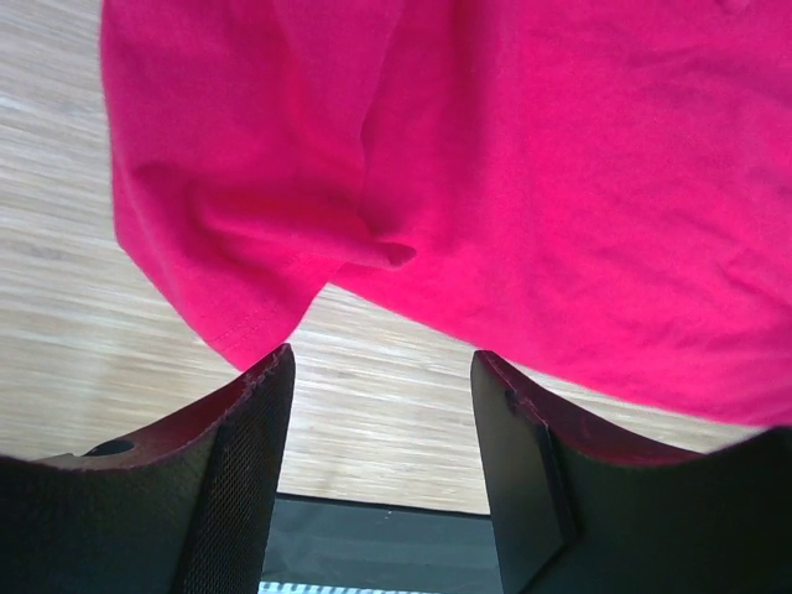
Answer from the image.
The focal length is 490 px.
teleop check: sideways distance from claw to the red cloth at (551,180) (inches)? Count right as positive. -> 3.1
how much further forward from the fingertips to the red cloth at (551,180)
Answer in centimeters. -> 11.0
